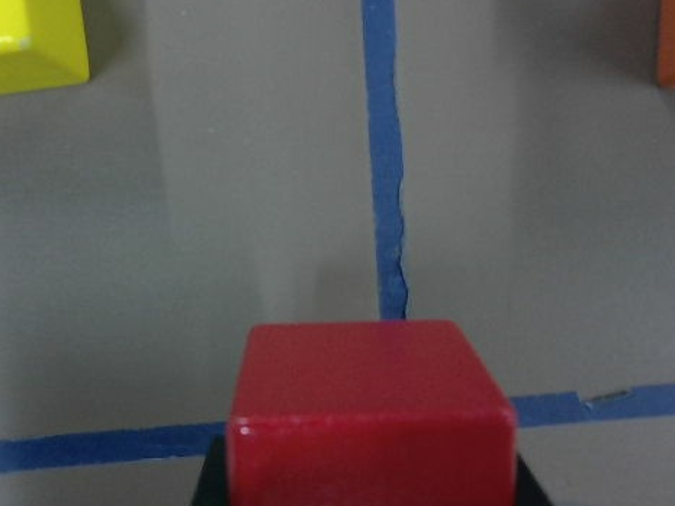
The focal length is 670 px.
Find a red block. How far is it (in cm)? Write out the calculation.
Position in the image: (369, 429)
Edge pixels: (228, 448), (514, 448)
Span in pixels = 514 - 228 = 286 px
True span ~ 5.3 cm
Distance = focal length * true span / span in pixels = 670 * 5.3 / 286 = 12.4 cm
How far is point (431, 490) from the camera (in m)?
0.124
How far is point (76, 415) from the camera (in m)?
0.202
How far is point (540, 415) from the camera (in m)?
0.206
